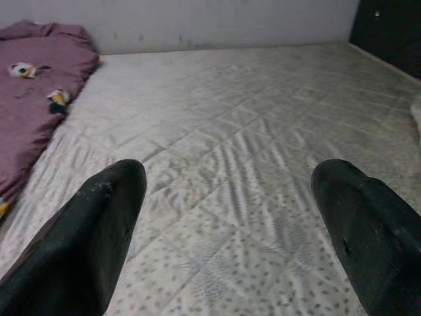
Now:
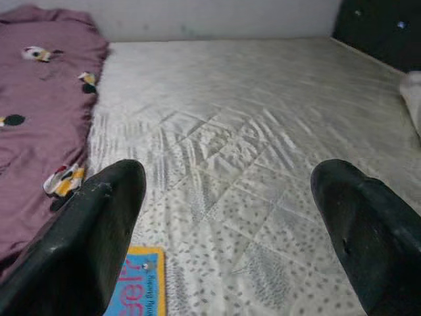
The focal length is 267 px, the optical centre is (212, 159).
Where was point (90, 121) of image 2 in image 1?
[45, 145]
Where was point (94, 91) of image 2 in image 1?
[60, 111]
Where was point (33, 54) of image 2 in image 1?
[19, 70]
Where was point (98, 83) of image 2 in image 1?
[73, 101]
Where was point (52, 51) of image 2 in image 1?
[38, 67]
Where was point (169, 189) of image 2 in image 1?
hidden
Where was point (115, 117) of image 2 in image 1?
[73, 140]
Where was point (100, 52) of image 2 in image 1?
[87, 67]
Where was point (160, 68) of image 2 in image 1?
[143, 82]
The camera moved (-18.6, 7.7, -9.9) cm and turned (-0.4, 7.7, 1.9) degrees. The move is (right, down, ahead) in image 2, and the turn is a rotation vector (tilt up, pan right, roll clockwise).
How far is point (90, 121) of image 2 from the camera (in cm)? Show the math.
Same point in image 1: (45, 145)
Lens distortion: small
Without the rotation = (45, 145) rotated by (0.4, -7.7, -1.9) degrees = (-10, 148)
Shift in x = -10 - 90 = -100 px
Pixels from centre = -10 - 212 = -222 px
Depth = (focal length * move right - pixels from centre * move ahead) / shift = (267 * (-18.6) - (-222) * (-9.9)) / (-100) = (-4966.2 - 2197.8) / (-100) = -7164 / (-100) = 71.6 cm
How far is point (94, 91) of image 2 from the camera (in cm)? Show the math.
Same point in image 1: (60, 111)
Lens distortion: small
Without the rotation = (60, 111) rotated by (0.4, -7.7, -1.9) degrees = (6, 111)
Shift in x = 6 - 94 = -88 px
Pixels from centre = 6 - 212 = -206 px
Depth = (focal length * move right - pixels from centre * move ahead) / shift = (267 * (-18.6) - (-206) * (-9.9)) / (-88) = (-4966.2 - 2039.4) / (-88) = -7005.6 / (-88) = 79.6 cm
